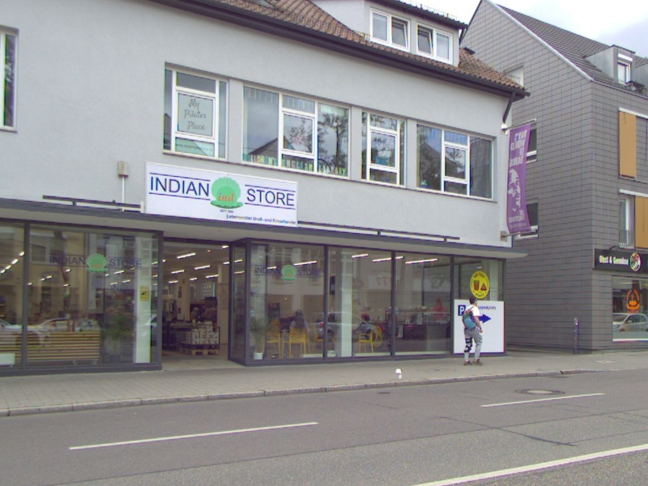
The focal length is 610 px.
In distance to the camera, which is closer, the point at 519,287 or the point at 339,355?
the point at 339,355

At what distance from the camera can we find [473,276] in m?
18.6

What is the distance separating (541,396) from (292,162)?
8507mm

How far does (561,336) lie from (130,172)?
1581 cm

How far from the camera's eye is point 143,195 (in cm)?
1225

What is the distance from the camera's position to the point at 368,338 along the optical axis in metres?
17.9

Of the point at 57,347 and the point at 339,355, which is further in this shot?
the point at 339,355

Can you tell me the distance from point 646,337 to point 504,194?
8.83 metres

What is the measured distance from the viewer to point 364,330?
58.3ft

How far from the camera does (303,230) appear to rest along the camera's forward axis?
14.4 m

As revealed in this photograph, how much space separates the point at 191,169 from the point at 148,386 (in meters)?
4.65

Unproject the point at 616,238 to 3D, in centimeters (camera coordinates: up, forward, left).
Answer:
(12, 2214, -1049)

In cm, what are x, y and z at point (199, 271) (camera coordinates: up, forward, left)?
(-139, 3012, 621)

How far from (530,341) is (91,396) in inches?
694

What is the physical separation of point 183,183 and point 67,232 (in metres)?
4.93

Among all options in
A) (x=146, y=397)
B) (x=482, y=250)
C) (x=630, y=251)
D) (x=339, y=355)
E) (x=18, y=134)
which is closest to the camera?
(x=146, y=397)

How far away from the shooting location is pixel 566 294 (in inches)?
848

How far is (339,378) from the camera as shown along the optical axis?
11738 millimetres

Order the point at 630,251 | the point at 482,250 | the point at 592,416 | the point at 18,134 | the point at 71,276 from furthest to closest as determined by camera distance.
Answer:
1. the point at 630,251
2. the point at 71,276
3. the point at 482,250
4. the point at 18,134
5. the point at 592,416

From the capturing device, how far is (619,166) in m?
22.1

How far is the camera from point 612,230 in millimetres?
21803

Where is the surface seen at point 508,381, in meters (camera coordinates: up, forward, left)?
(-2.61, 11.86, -3.62)

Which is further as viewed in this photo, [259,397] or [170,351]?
[170,351]
